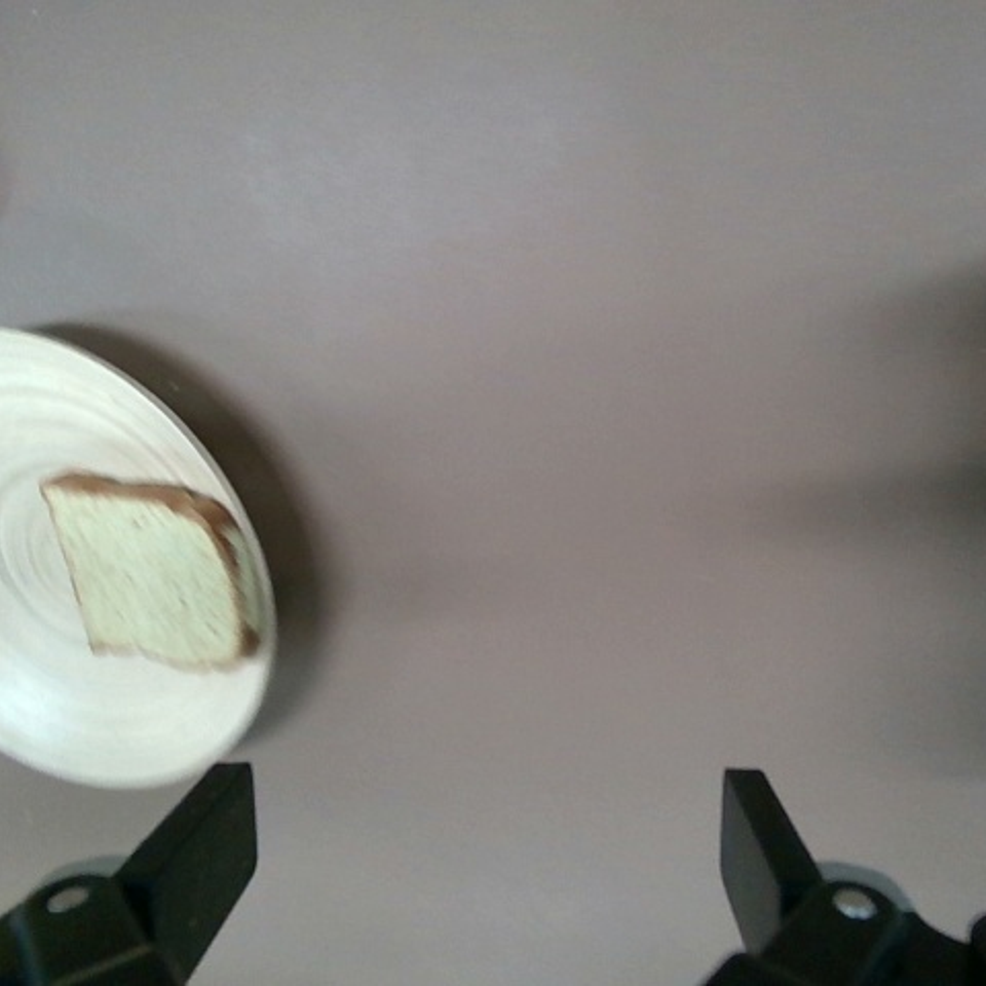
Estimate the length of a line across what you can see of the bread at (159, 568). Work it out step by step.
True span ~ 11.2 cm
Opposite edges: (132, 483), (192, 669)
Span in pixels = sqrt((192 - 132)**2 + (669 - 483)**2) = 195 px
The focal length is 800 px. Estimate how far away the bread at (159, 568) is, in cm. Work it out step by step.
Distance = focal length * true span / span in pixels = 800 * 11.2 / 195 = 45.9 cm
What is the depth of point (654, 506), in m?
0.415
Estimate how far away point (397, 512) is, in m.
0.449
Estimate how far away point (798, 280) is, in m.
0.364
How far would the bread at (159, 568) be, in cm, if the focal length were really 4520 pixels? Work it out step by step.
Distance = focal length * true span / span in pixels = 4520 * 11.2 / 195 = 259.6 cm
